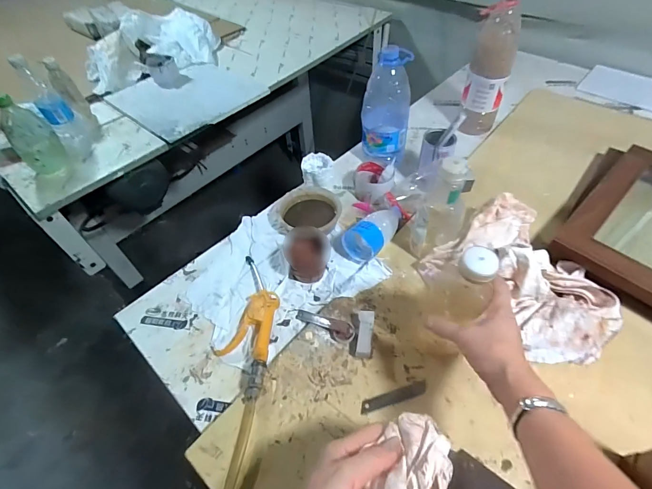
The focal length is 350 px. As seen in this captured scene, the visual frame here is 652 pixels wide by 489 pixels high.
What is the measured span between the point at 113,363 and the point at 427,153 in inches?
57.36

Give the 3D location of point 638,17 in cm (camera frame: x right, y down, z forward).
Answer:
(88.8, -64.5, 100.7)

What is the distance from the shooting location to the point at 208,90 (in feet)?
3.526

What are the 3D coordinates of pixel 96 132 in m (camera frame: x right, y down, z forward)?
(-0.631, -0.310, 0.975)

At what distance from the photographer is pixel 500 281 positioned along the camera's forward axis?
42.0 cm

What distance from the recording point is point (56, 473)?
1.229 m

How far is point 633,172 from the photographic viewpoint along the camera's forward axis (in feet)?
2.165

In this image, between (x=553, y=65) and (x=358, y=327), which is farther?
(x=553, y=65)

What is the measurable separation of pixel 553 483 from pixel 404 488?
0.348 feet

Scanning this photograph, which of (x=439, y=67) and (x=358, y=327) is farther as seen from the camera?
(x=439, y=67)

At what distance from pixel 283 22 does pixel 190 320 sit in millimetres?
1308

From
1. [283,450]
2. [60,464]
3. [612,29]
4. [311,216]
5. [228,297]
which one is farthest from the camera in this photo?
[60,464]

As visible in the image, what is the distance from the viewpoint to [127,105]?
1.031m

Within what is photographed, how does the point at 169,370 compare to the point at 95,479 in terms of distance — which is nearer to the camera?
the point at 169,370

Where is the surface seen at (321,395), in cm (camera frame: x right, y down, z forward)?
(-0.6, 21.4, 50.1)

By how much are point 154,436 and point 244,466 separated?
46.91 inches

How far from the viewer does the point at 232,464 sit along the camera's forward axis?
0.448 m

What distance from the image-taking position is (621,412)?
19.04 inches

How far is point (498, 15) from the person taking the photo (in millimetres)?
718

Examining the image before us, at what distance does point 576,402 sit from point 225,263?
1.966 ft

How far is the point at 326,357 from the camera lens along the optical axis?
53.5 centimetres

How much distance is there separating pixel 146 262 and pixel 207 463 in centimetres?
160.8

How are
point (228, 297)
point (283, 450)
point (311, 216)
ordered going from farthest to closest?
point (311, 216)
point (228, 297)
point (283, 450)
